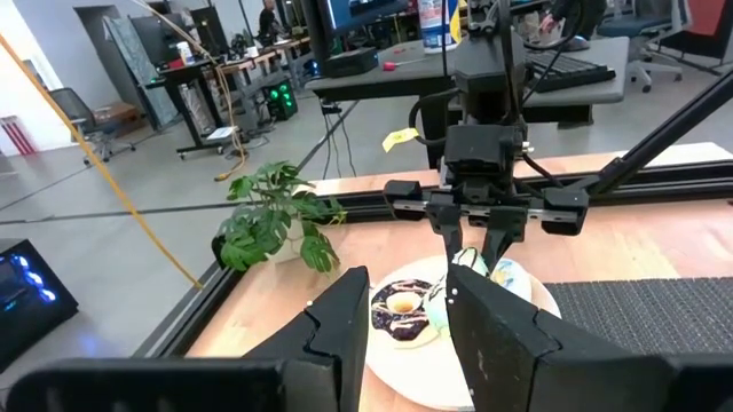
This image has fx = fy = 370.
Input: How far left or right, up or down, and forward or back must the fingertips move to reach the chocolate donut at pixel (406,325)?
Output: The chocolate donut at pixel (406,325) is 1.0 inches to the right, 6.8 inches down and 8.0 inches forward.
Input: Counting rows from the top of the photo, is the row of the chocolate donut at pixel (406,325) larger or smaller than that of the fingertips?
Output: The row number is larger for the chocolate donut at pixel (406,325).
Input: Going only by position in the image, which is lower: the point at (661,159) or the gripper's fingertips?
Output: The gripper's fingertips are lower in the image.
